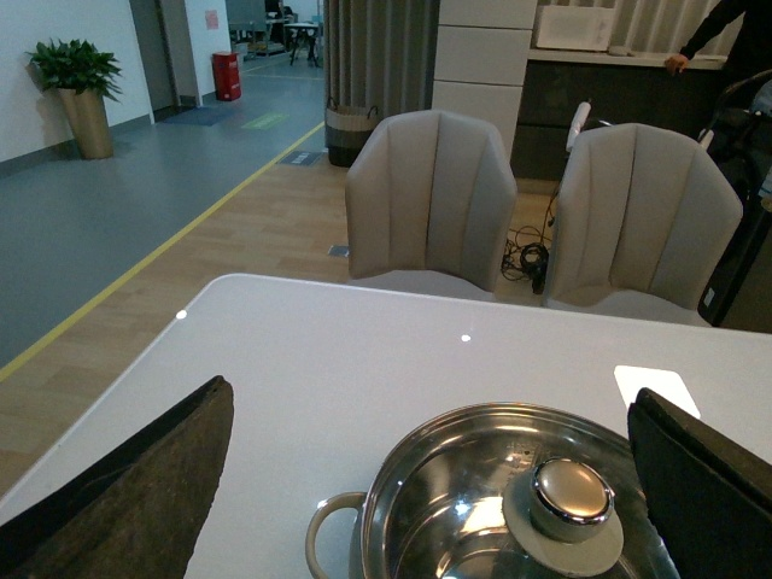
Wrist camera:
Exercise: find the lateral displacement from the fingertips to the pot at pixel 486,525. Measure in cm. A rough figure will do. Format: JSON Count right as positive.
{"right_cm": 8}
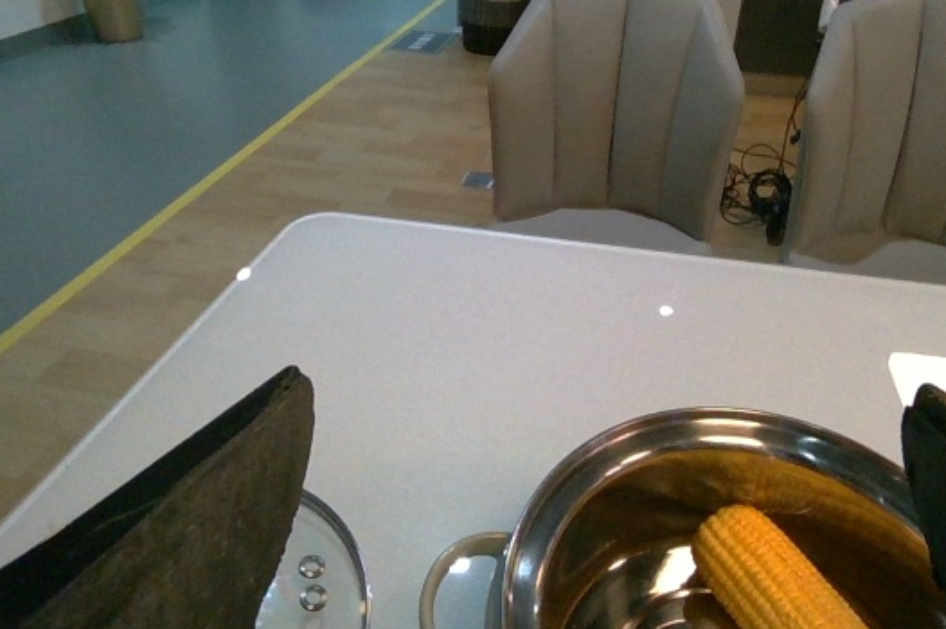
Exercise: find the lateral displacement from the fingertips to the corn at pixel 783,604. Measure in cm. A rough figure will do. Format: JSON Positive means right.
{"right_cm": 11}
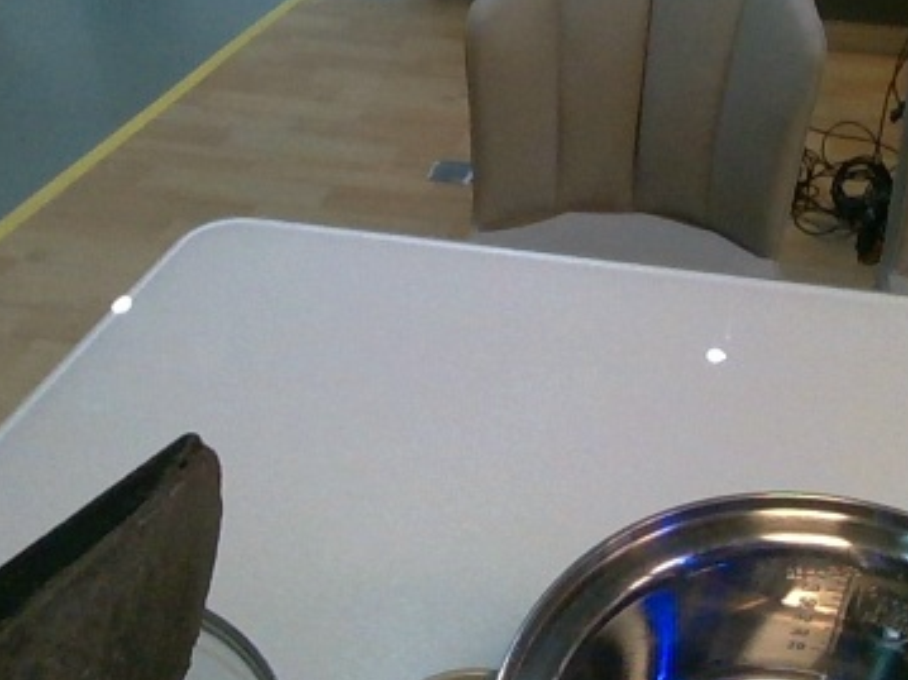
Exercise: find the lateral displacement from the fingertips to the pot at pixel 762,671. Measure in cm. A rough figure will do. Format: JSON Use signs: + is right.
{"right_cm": 8}
